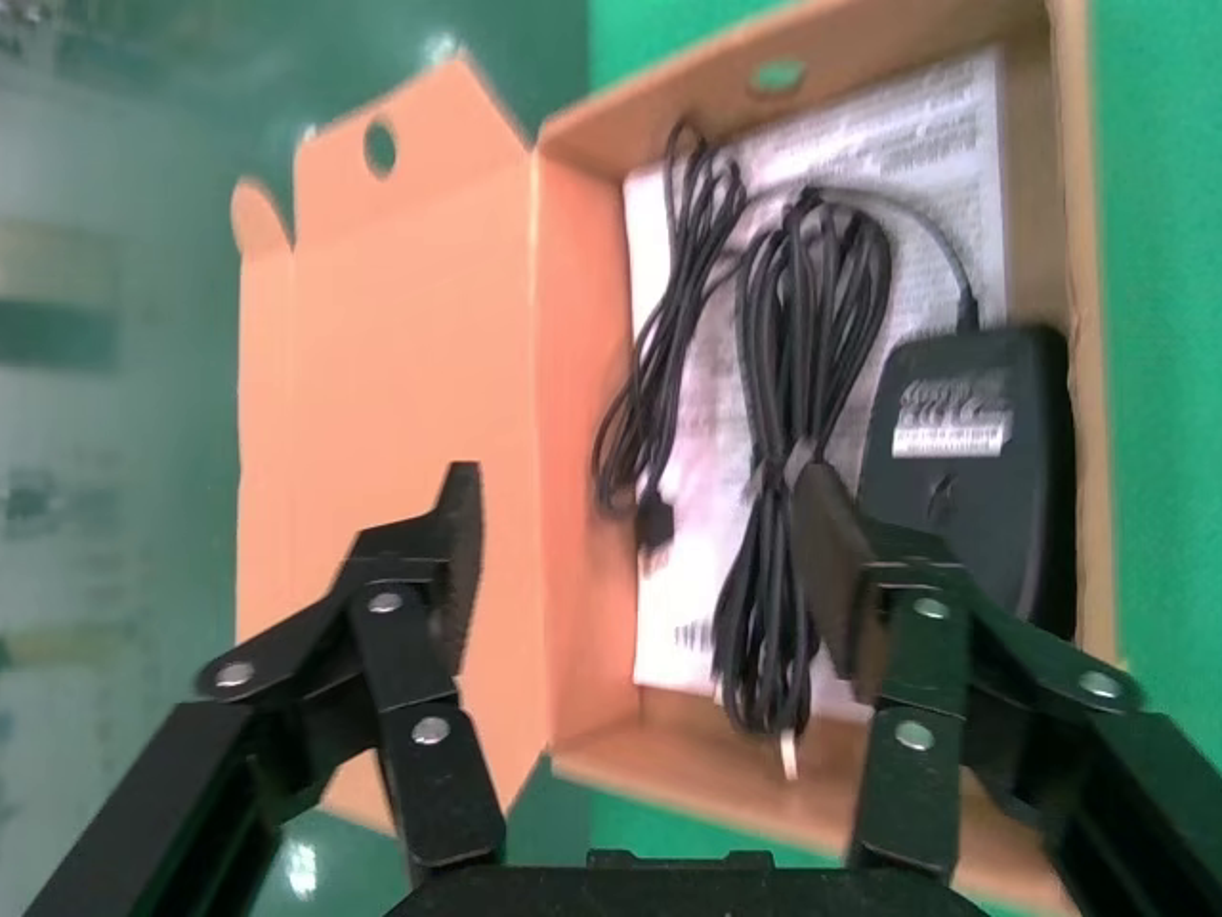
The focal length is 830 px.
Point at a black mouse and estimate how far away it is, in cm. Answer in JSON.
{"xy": [967, 459], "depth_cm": 23.0}
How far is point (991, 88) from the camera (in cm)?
24.0
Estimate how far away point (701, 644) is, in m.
0.31
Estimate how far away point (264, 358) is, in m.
0.50
